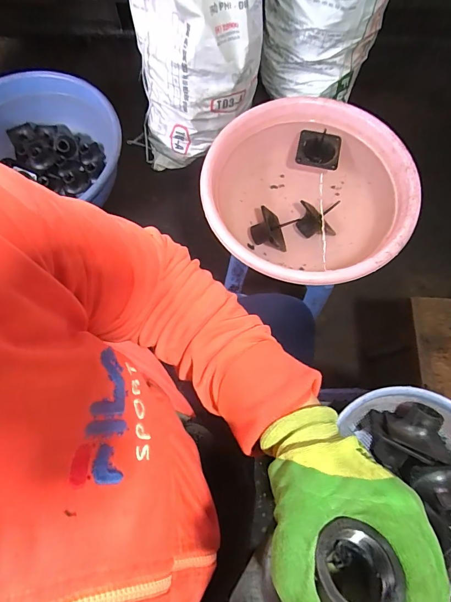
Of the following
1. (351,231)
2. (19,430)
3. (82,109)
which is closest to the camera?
(19,430)

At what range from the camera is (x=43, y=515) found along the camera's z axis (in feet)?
0.535

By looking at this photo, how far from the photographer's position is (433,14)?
1.503 meters

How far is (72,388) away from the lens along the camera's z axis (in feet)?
0.588

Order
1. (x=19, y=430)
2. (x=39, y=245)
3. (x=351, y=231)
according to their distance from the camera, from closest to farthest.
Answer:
(x=19, y=430) → (x=39, y=245) → (x=351, y=231)

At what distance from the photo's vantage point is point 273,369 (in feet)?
0.866

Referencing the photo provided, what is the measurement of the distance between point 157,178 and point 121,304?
1298mm

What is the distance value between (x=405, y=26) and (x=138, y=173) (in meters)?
1.329

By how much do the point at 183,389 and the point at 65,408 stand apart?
292 millimetres

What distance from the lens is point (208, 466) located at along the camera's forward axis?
368mm

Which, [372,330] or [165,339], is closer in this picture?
[165,339]

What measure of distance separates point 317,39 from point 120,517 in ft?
4.672

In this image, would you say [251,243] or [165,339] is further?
[251,243]

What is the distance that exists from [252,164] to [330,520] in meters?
0.776

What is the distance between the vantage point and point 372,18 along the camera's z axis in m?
1.151

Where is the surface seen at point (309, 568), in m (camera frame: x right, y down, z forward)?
(0.042, 0.133, 0.179)

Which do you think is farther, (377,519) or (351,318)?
(351,318)

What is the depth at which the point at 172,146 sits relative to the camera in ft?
4.343

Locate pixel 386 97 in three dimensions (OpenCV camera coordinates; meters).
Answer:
(0.680, -0.861, 1.517)

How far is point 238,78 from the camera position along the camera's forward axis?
3.637ft

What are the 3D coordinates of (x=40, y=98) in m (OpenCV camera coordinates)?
(-0.693, -0.759, 1.345)

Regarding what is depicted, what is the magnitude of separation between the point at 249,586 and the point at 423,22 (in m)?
2.065

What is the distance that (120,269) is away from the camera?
26.0 cm
